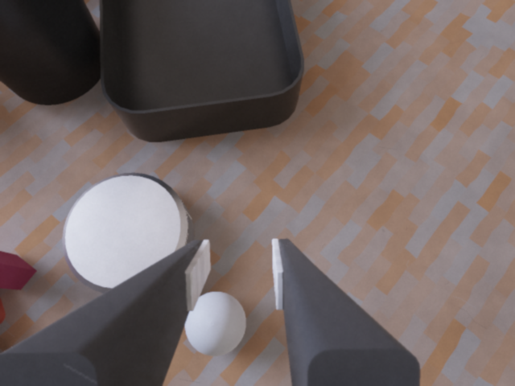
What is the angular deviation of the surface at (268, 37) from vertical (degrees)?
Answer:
around 90°
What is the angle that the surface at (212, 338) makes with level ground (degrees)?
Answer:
around 25°
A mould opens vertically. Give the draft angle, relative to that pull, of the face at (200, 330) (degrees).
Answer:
around 66°
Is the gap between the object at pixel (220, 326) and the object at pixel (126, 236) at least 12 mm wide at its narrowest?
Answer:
yes
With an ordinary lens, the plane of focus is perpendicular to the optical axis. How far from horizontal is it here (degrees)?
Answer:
around 18°
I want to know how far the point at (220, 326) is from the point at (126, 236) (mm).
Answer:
around 86 mm
